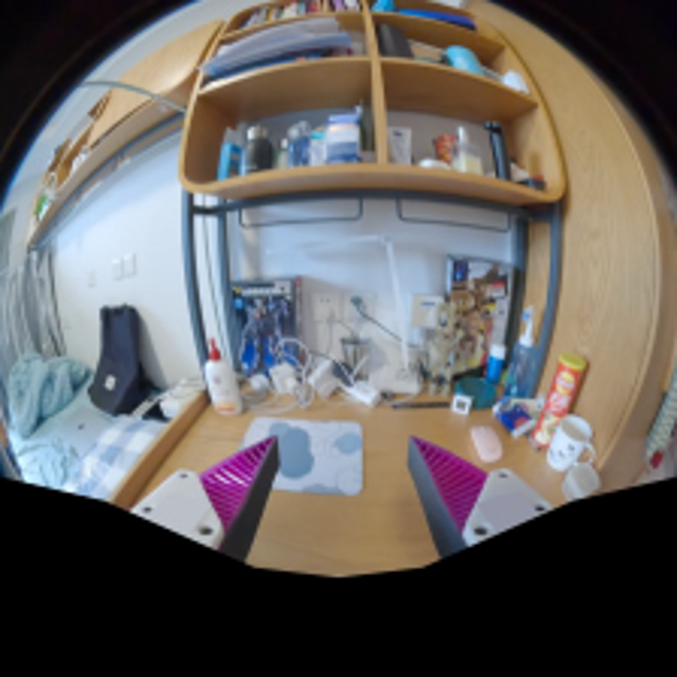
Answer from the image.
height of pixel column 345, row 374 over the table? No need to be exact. It's 86 mm up.
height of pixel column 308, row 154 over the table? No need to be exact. Its height is 601 mm.
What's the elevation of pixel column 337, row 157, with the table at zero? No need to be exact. It's 574 mm up.
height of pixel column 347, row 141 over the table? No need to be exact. It's 609 mm up.
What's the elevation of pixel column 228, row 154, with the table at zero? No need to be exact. Its height is 639 mm.
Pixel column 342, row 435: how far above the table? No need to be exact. Its height is 0 mm.
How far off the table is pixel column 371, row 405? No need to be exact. It's 0 mm up.
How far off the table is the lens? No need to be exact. The camera is at 404 mm.
